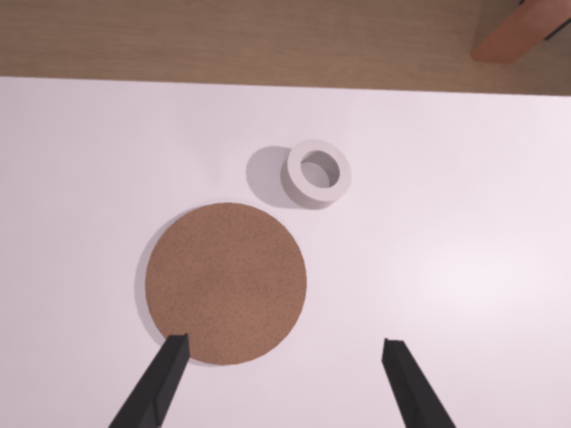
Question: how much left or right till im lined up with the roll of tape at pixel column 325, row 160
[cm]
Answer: Right by 2.9 centimeters

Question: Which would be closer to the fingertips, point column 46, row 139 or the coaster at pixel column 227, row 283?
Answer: The coaster

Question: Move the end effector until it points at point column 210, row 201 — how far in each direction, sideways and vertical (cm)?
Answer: Left by 5.5 centimeters, then up by 2.3 centimeters

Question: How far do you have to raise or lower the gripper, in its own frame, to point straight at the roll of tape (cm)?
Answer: Up by 4.6 centimeters

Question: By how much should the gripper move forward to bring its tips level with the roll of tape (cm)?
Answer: 15.4 centimeters

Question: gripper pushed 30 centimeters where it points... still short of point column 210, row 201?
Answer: No

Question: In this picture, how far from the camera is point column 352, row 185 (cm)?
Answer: 25.8 centimeters

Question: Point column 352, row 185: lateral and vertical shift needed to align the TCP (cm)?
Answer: Right by 5.4 centimeters, then up by 2.5 centimeters

